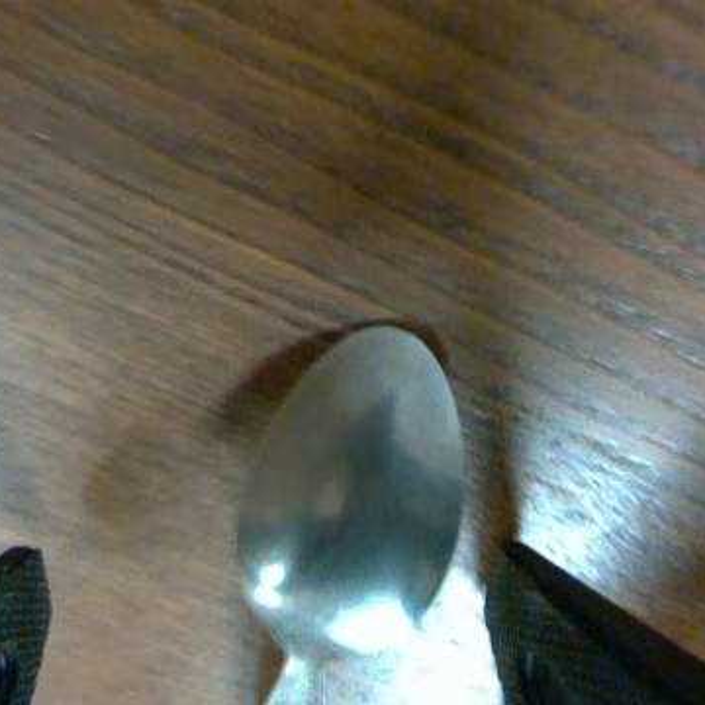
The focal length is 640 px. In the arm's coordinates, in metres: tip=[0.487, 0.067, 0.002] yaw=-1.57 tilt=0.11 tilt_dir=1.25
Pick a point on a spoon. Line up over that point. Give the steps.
Spoon: pixel (351, 508)
Spot straight below the gripper: (266, 579)
Gap right in the image ≈ 0.011 m
Gap up in the image ≈ 0.019 m
Image right, in the arm's axes = (cos(yaw), sin(yaw)) = (cos(-1.57), sin(-1.57)) = (0.001, -1.000)
Image up, in the arm's axes = (-sin(yaw), cos(yaw)) = (1.000, 0.001)
Move = gap right × image right + gap up × image up = 0.011 × (0.001, -1.000) + 0.019 × (1.000, 0.001) = (0.019, -0.011) m
New position = tip + move = (0.487, 0.067) + (0.019, -0.011) = (0.506, 0.056) m
Distance to move = √(0.019² + (-0.011)²) = 0.022 m
Lined up to begin with (within 0.02 m)? 0.022 ≥ 0.02, so no
